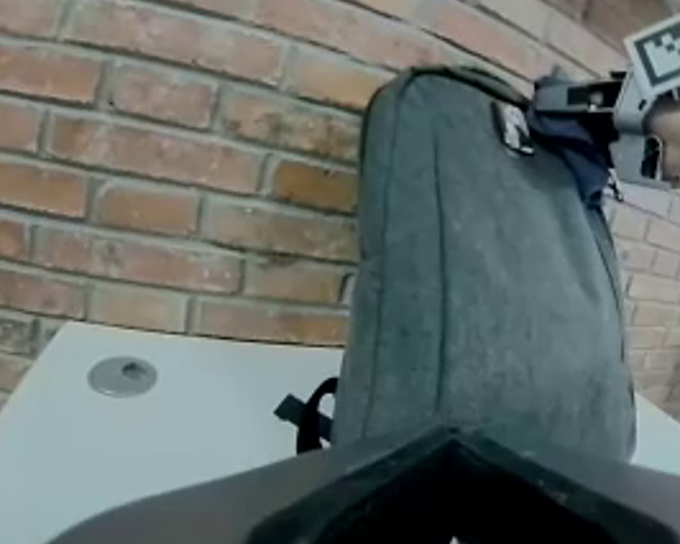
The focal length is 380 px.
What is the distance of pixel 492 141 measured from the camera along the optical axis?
0.34 metres

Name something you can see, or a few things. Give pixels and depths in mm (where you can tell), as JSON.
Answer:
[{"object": "dark grey backpack", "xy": [476, 284], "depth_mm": 250}, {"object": "round cable grommet", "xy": [126, 376]}]

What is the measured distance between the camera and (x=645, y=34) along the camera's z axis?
23.2cm

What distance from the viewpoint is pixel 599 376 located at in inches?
9.90

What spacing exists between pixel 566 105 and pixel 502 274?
0.22 m

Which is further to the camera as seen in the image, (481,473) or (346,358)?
(346,358)

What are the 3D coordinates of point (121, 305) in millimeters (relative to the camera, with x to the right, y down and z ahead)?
(-252, 39, 439)

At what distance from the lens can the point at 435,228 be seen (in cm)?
26.6

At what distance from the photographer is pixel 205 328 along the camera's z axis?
467 mm

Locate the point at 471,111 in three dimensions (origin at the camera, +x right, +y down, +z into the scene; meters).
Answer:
(0.129, -0.166, 0.356)

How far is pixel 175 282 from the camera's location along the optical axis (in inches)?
17.41

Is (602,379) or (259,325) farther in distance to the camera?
(259,325)

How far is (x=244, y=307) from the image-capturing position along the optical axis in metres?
0.47

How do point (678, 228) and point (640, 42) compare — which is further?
point (678, 228)

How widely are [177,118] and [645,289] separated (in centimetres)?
83.7

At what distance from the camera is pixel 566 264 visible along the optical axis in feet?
0.91

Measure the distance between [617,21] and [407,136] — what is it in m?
0.46

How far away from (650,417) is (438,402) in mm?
453
